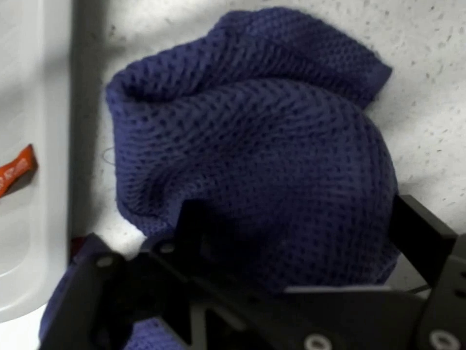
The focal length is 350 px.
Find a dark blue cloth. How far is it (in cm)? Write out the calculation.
Location: (246, 135)
Endpoints: (115, 163), (382, 141)
Size in the image = sqrt((382 - 115)^2 + (163 - 141)^2) = 268 px
Actual size ≈ 10.5 cm
Distance = focal length * actual size / size in the image = 350 * 10.5 / 268 = 13.7 cm
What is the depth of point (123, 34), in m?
0.132
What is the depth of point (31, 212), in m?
0.171
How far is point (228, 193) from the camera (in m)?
0.146
